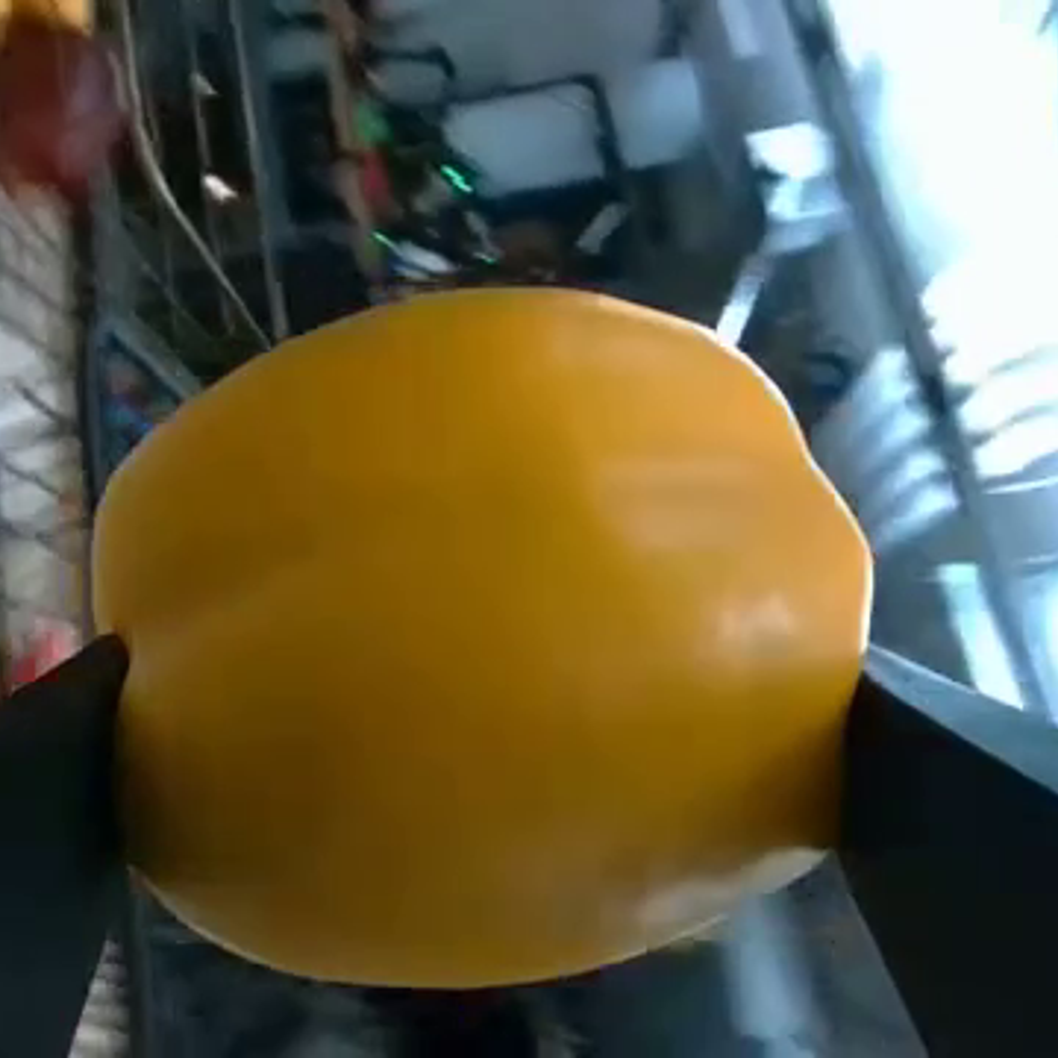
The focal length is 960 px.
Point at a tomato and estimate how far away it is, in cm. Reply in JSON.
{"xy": [480, 559], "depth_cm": 8.2}
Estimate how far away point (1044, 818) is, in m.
0.070
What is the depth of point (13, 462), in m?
0.461
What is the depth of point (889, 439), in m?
3.350
